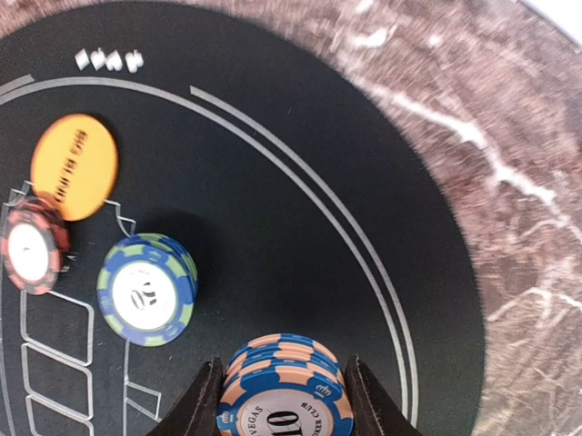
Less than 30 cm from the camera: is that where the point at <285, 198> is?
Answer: Yes
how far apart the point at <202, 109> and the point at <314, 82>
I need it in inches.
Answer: That's roughly 2.0 in.
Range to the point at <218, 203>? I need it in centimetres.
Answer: 12.7 cm from the camera.
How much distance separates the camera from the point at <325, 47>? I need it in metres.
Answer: The depth is 0.134 m.
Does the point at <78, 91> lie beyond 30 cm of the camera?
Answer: No
